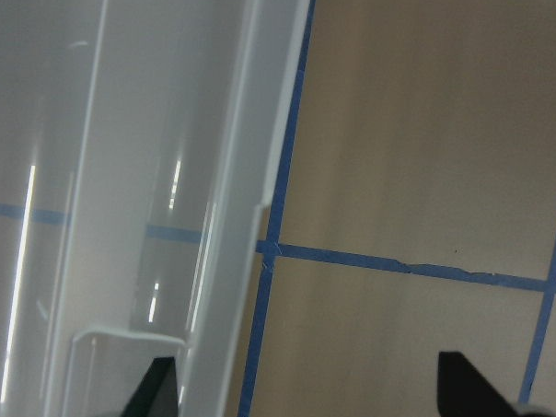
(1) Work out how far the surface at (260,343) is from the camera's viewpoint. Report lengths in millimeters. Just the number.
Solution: 347
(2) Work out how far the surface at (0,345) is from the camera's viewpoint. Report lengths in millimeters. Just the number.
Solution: 330
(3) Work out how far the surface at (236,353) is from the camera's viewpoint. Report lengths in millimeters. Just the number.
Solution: 346
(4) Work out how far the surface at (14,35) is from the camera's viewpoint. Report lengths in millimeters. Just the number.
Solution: 302
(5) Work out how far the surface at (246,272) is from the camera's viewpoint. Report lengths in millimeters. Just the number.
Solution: 338
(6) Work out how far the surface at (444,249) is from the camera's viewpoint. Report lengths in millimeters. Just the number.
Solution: 348
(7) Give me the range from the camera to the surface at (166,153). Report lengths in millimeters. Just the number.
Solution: 322
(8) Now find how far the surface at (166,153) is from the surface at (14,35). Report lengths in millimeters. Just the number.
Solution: 134
